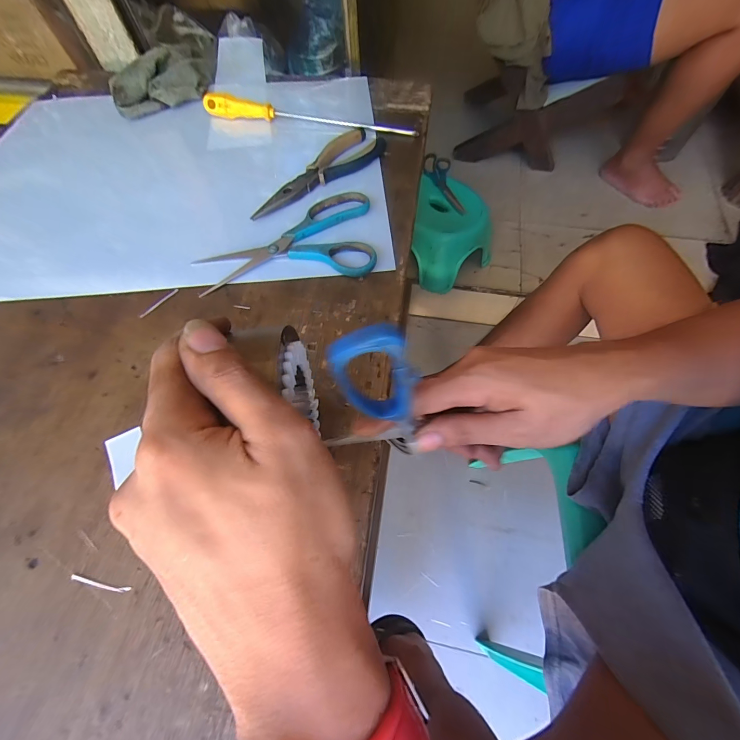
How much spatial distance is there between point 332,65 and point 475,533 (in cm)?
110.7

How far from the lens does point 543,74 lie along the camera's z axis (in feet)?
3.088

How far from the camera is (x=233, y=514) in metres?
0.109

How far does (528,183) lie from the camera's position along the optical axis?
1.148 metres

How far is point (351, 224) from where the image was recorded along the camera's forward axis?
365mm

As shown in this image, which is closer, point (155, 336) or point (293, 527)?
point (293, 527)

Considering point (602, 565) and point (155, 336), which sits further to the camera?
point (602, 565)

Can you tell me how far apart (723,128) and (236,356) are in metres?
1.702

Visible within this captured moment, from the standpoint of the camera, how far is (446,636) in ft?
2.364

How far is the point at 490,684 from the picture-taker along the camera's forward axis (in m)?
0.706

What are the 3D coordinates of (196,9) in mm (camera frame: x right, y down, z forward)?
(-640, -1328, 1219)

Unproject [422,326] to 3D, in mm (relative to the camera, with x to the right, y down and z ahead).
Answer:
(172, -143, 1094)

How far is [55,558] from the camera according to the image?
23.0 cm

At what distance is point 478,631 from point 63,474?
0.822 m

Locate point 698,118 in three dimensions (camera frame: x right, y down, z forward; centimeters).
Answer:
(100.9, -77.3, 101.9)

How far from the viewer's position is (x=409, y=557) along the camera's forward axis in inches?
31.08

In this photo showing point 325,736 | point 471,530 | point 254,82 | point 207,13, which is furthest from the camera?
point 207,13

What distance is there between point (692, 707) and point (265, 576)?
33.0cm

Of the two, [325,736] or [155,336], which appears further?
[155,336]

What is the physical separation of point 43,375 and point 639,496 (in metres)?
0.609

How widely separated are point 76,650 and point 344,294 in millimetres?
318

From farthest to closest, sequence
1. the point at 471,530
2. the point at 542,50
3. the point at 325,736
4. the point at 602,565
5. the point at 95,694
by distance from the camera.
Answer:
the point at 542,50 → the point at 471,530 → the point at 602,565 → the point at 95,694 → the point at 325,736

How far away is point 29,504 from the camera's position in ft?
0.811
